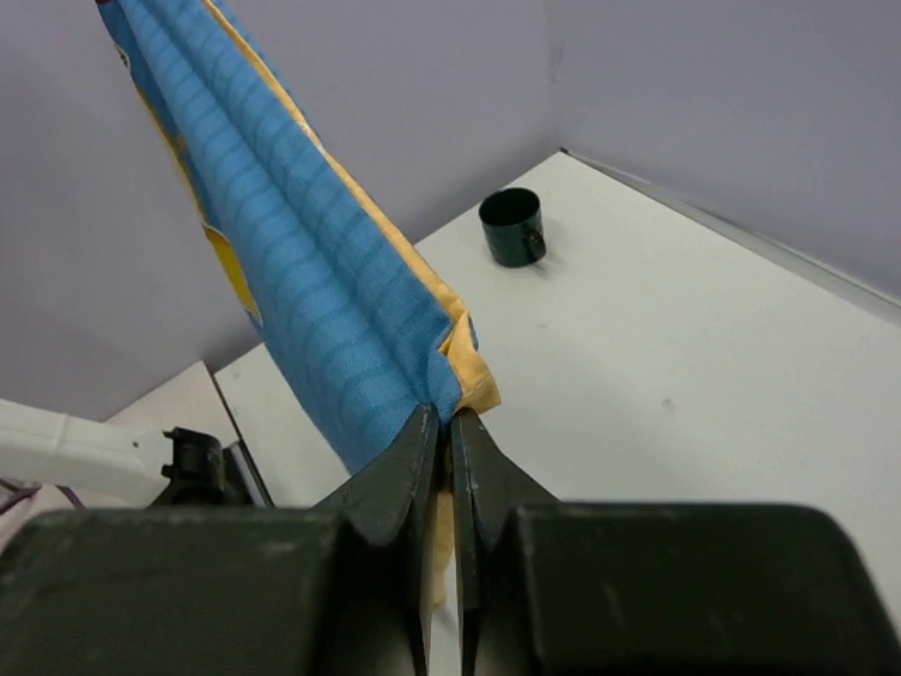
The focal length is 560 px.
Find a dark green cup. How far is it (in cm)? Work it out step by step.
Pixel: (513, 226)
Endpoints: (504, 190), (525, 265)
Size in pixels = √((525 − 504)² + (265 − 190)²) = 78 px
Physical size ≈ 11.5 cm
Depth = focal length × physical size / size in pixels = 560 × 11.5 / 78 = 82.6 cm
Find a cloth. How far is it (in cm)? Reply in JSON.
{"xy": [324, 310], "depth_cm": 18.2}
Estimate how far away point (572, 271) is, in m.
0.803
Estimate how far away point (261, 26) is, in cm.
66.3
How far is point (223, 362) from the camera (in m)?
0.907
